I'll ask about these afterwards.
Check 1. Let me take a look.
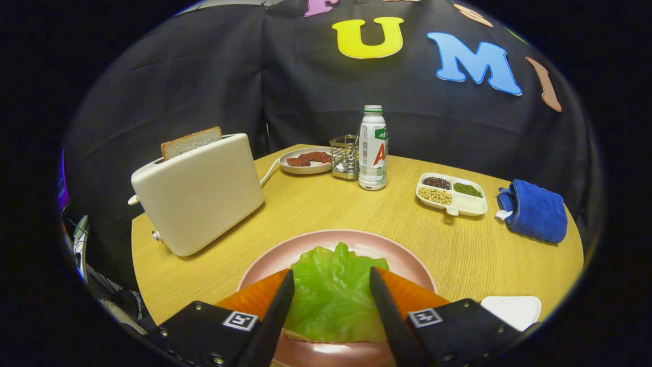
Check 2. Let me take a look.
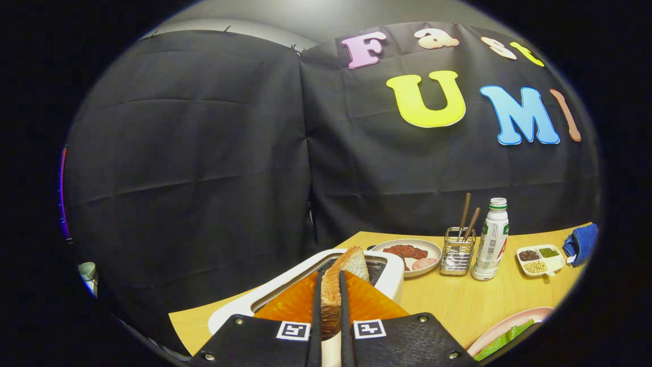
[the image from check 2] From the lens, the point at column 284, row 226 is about 71.7 cm away.
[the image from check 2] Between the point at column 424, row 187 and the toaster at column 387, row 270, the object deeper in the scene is the point at column 424, row 187.
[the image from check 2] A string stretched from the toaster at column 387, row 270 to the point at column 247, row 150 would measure 62.3 cm.
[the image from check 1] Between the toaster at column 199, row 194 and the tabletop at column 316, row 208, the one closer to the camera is the toaster.
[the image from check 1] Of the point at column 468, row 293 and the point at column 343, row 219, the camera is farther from the point at column 343, row 219.
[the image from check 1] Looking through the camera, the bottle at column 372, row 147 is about 35.2 cm away.
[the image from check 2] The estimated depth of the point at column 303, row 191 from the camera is 80.4 cm.
